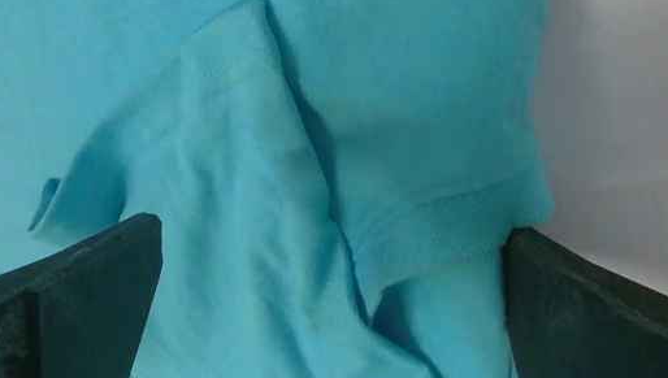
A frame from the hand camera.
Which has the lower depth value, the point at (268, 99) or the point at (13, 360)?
point at (13, 360)
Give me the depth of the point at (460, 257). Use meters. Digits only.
0.154
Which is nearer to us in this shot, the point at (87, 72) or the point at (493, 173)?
point at (493, 173)
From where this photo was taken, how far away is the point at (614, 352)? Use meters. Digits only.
0.083
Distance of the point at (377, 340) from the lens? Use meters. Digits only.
0.178
